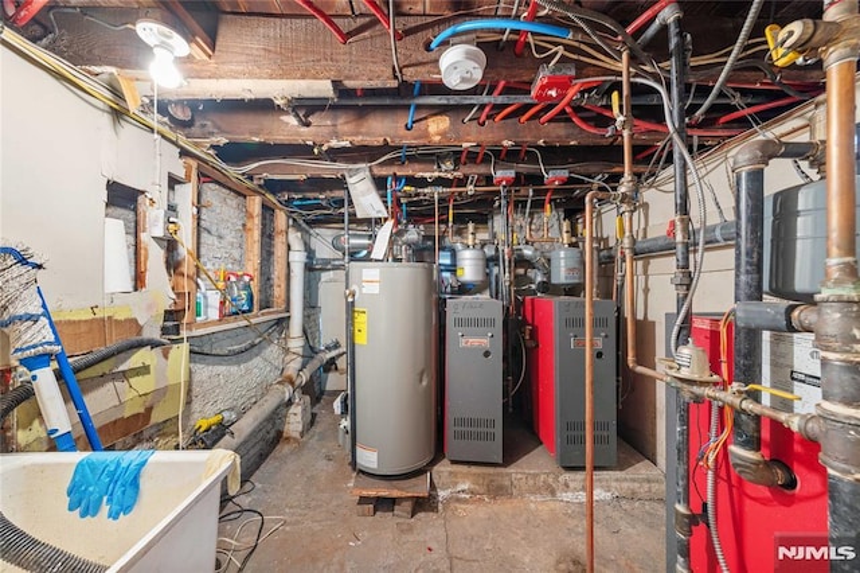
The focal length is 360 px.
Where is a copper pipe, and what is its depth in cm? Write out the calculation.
Location: (841, 174)
Endpoints: (841, 61), (841, 281)
Size in pixels = 281 − 61 = 220 px
Physical size ≈ 42.0 cm
Distance = focal length × physical size / size in pixels = 360 × 42.0 / 220 = 68.7 cm
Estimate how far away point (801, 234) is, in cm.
80.3
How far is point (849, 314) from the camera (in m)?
0.67
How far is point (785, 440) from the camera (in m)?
0.88
